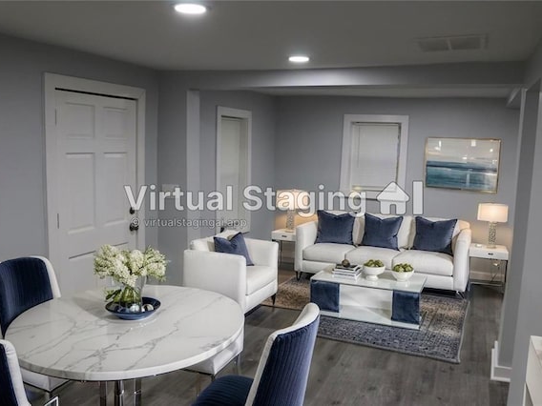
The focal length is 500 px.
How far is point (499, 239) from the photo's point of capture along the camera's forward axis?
6126 millimetres

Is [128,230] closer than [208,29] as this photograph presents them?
No

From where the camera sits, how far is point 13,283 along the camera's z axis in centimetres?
273

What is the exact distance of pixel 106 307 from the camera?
2457 mm

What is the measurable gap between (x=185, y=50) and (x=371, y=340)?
9.00 ft

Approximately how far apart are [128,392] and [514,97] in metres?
4.12

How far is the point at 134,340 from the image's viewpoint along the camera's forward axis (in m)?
2.19

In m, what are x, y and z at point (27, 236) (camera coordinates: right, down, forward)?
(-1.76, 0.24, 3.65)

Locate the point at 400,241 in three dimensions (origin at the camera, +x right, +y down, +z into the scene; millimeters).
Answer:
(1592, 476, 6176)

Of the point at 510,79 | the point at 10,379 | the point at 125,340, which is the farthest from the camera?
the point at 510,79

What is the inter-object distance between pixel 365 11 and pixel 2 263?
7.51 feet

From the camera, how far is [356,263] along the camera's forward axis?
5815 mm

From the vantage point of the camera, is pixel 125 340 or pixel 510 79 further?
pixel 510 79

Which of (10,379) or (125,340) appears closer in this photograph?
(10,379)

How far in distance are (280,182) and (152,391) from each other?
455cm

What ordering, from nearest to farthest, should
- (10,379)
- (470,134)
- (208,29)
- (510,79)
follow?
1. (10,379)
2. (208,29)
3. (510,79)
4. (470,134)

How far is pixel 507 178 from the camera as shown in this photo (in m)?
6.09

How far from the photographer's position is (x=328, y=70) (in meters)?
4.25

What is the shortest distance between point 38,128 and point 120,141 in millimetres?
914

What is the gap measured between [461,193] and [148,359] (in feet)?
17.1

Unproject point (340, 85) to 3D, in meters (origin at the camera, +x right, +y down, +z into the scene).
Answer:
(0.58, -0.99, 4.23)

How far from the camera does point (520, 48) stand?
3136 mm

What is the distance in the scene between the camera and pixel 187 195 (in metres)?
4.89
